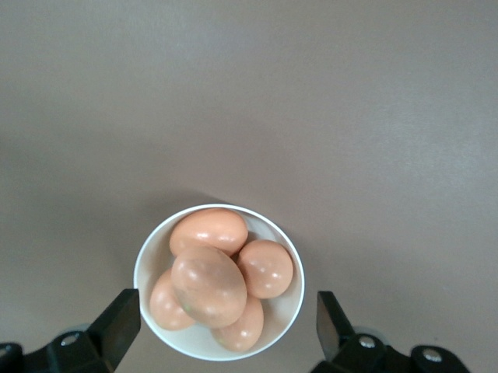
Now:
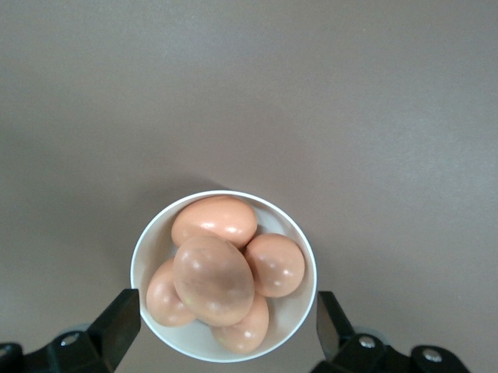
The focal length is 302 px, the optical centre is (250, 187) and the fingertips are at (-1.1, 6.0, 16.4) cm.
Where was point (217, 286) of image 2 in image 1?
[211, 292]
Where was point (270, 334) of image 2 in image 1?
[265, 332]
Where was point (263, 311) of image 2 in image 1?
[257, 312]
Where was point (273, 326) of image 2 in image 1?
[268, 325]
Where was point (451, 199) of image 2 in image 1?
[429, 197]
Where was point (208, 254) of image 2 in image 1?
[201, 264]
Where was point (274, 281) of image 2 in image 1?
[265, 284]
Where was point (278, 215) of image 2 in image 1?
[267, 224]
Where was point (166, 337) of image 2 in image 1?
[168, 339]
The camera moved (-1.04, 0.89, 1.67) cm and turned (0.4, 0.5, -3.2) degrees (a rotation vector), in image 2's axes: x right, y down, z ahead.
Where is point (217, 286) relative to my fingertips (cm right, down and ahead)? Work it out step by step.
Match in image 1: (211, 292)
Lens distortion: small
Corrected for the turn = (211, 292) rotated by (-0.4, -0.5, 3.2) degrees = (202, 292)
Disparity in x = 202 − 217 = -15 px
Pixels from centre = 202 − 250 = -48 px
Depth = (focal length × move right − pixels from centre × move ahead) / disparity = (302 × (-1.04) − (-48) × 1.67) / (-15) = (-314.08 − (-80.16)) / (-15) = -233.92 / (-15) = 15.6 cm
Right of the camera = (x − centre x) × depth / focal length = (217 − 250) × 15.6 / 302 = -1.7 cm
Down from the camera = (y − centre y) × depth / focal length = (286 − 187) × 15.6 / 302 = 5.1 cm
Offset = (right, down, depth) − fingertips = (-1.7, 5.1, 15.6) − (-1.1, 6.0, 16.4) = (-0.6, -0.9, -0.8) cm
Is that point where the fingertips would close? yes
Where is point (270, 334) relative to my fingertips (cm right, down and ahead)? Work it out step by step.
Match in image 1: (265, 332)
Lens distortion: small
Corrected for the turn = (265, 332) rotated by (-0.4, -0.5, 3.2) degrees = (254, 335)
Disparity in x = 254 − 270 = -16 px
Pixels from centre = 254 − 250 = 4 px
Depth = (focal length × move right − pixels from centre × move ahead) / disparity = (302 × (-1.04) − 4 × 1.67) / (-16) = (-314.08 − 6.68) / (-16) = -320.76 / (-16) = 20.0 cm
Right of the camera = (x − centre x) × depth / focal length = (270 − 250) × 20.0 / 302 = 1.3 cm
Down from the camera = (y − centre y) × depth / focal length = (334 − 187) × 20.0 / 302 = 9.7 cm
Offset = (right, down, depth) − fingertips = (1.3, 9.7, 20.0) − (-1.1, 6.0, 16.4) = (2.4, 3.7, 3.6) cm
Is that point where the fingertips would close? no
